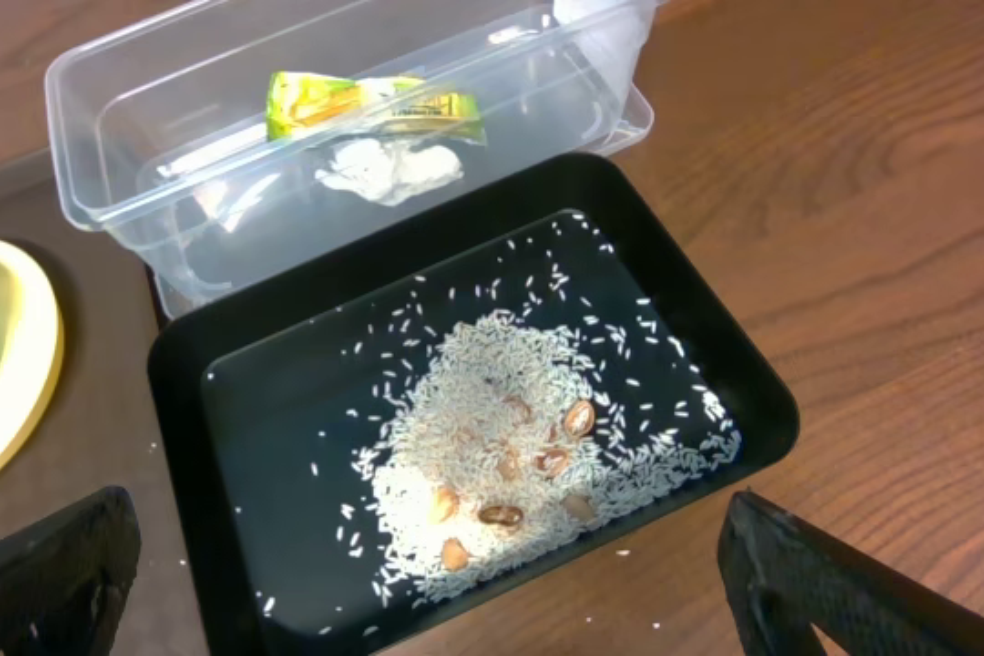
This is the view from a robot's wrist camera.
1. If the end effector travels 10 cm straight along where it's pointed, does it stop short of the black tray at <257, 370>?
yes
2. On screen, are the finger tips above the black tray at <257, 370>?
No.
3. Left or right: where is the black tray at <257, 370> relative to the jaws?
Pretty sure it's left.
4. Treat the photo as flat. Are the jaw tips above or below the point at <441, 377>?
The jaw tips appear below the point at <441, 377> in the photo.
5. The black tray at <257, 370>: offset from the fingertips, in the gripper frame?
You'd move 9.2 cm left, 8.9 cm down and 21.7 cm forward.
